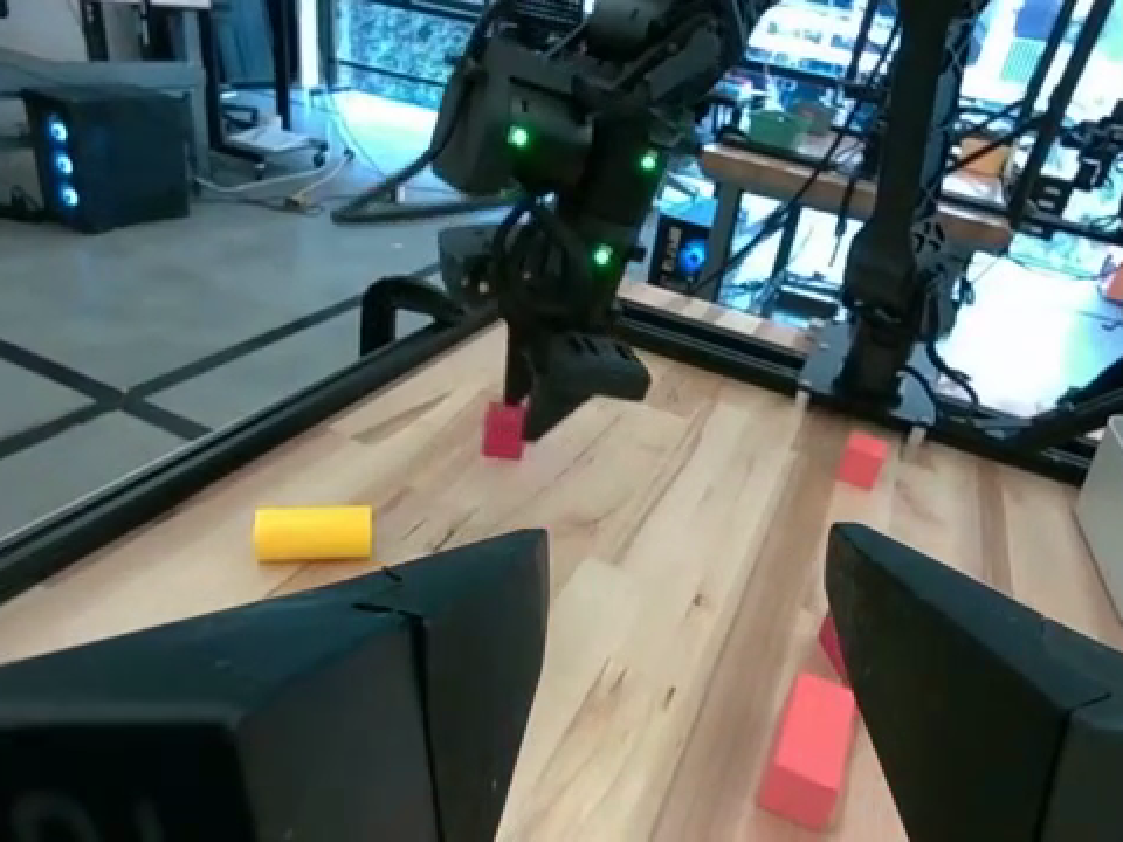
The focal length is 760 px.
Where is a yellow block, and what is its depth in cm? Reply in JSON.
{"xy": [321, 534], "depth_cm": 42.0}
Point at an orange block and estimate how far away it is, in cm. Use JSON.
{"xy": [815, 733], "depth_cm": 35.2}
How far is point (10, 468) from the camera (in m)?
1.663
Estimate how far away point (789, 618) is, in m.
0.460
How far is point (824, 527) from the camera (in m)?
0.552
